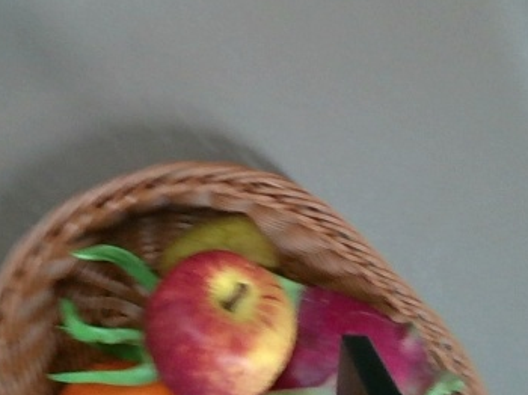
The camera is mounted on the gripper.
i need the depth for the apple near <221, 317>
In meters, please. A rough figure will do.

Around 0.26 m.

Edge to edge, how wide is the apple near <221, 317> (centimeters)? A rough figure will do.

About 7 cm.

